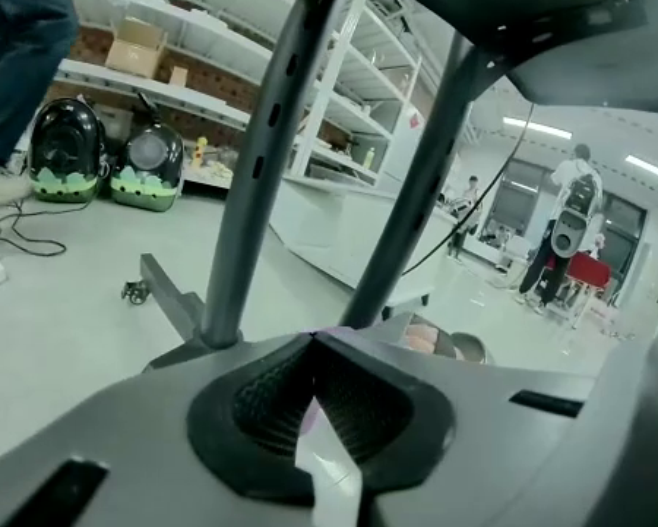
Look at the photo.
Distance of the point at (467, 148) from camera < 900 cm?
Yes.
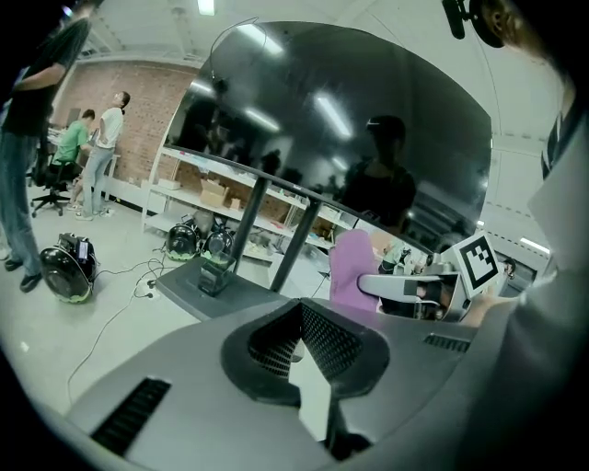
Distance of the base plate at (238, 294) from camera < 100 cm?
Yes.
